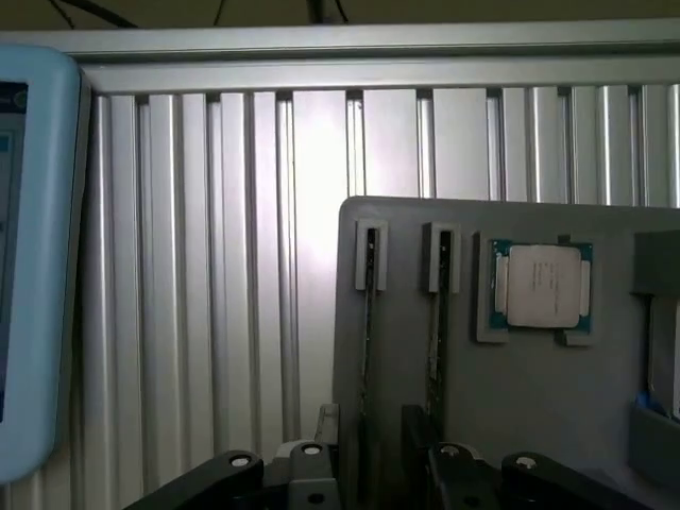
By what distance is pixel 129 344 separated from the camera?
234 millimetres

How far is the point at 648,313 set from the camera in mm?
226

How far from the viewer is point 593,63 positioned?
237 millimetres

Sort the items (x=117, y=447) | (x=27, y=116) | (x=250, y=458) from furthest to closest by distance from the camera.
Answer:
(x=117, y=447) > (x=27, y=116) > (x=250, y=458)

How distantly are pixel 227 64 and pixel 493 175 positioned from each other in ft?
0.55

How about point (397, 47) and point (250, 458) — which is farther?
point (397, 47)

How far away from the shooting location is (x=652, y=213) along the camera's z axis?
0.748 ft

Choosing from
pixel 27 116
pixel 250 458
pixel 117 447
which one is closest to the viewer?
pixel 250 458

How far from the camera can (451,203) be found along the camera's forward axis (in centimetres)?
22.9

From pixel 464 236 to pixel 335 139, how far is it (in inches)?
3.54

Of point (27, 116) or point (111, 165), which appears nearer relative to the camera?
point (27, 116)

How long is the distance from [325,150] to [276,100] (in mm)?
41

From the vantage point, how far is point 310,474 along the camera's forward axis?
0.292 ft

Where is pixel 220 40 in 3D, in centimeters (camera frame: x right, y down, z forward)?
(-6.7, -12.4, 23.4)

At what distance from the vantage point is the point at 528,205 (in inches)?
8.99

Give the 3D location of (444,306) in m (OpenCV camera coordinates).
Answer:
(0.053, 0.023, 0.210)

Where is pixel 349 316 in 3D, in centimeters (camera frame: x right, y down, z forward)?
(0.5, 3.0, 22.7)

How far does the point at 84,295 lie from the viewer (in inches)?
9.20

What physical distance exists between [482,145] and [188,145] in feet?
0.55

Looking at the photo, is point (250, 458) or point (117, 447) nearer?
point (250, 458)

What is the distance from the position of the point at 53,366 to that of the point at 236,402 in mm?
92

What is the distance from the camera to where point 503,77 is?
23.6cm

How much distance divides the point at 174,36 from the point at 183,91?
31mm
